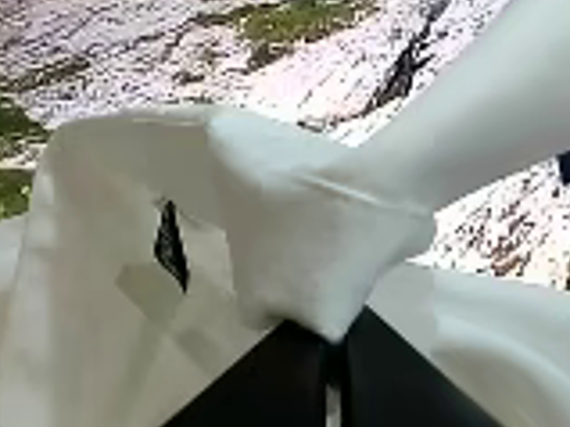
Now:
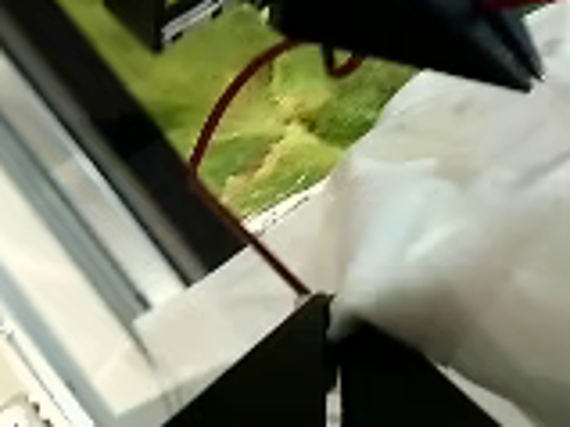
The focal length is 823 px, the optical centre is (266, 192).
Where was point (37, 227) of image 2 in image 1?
out of view
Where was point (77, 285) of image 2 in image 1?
out of view
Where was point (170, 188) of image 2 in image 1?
out of view
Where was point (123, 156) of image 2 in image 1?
out of view
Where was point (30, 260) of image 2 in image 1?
out of view
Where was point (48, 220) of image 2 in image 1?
out of view
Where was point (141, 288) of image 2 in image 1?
out of view
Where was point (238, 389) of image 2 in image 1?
on the gripper
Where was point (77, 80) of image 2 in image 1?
out of view
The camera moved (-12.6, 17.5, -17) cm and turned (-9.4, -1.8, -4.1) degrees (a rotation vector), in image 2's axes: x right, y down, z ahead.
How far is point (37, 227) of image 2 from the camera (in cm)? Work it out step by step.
Match in image 1: out of view, so can't triangulate
Estimated depth: about 50.8 cm
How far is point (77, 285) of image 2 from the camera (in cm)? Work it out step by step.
Match in image 1: out of view, so can't triangulate
Estimated depth: about 50.5 cm
